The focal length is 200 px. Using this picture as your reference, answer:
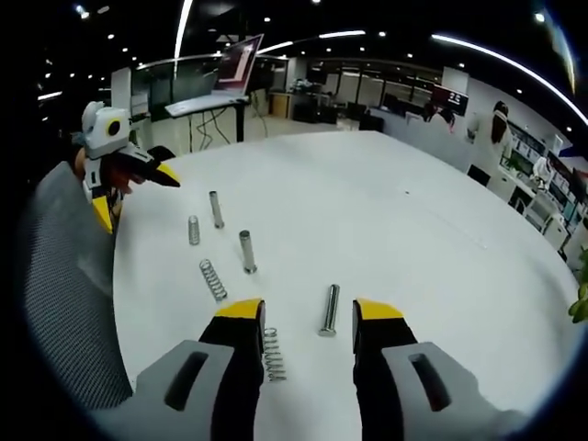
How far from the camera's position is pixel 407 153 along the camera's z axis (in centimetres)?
73.1

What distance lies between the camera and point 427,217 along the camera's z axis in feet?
1.127

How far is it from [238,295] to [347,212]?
0.223 meters

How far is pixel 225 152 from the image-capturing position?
52.1 cm

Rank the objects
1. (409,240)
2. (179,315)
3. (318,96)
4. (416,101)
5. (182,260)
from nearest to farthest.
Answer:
(179,315), (182,260), (409,240), (416,101), (318,96)

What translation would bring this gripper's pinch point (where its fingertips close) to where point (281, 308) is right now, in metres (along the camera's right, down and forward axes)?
(-0.024, 0.029, 0.057)

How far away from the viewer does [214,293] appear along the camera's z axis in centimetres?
18.4

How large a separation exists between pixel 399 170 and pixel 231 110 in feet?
12.406

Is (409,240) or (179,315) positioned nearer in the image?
(179,315)

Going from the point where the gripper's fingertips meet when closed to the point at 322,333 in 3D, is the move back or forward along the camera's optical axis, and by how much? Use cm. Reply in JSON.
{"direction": "forward", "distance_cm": 3.7}

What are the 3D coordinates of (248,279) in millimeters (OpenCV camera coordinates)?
(-59, 69, 206)

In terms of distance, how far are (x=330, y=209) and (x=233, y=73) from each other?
653 mm

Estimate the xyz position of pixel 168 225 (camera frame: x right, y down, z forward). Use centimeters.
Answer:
(-21.3, 1.2, 26.1)

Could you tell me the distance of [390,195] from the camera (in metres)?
0.399

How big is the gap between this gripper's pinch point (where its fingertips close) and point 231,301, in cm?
9.8

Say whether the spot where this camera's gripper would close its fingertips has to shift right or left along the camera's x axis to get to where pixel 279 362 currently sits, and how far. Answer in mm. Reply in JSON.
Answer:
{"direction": "left", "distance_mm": 23}

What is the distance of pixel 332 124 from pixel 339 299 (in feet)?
16.070

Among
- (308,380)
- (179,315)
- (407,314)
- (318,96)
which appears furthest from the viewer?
(318,96)

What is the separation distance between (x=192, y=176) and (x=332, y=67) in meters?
5.407

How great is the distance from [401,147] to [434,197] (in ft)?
1.639

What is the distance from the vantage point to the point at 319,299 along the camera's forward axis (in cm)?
19.5

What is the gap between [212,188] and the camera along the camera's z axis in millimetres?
356

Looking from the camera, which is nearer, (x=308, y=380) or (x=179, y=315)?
(x=308, y=380)

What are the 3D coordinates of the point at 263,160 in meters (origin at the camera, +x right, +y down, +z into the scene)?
(-0.099, -0.152, 0.488)

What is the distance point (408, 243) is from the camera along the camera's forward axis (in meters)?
0.276

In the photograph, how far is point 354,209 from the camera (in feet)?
1.110

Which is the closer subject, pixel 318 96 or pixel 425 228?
pixel 425 228
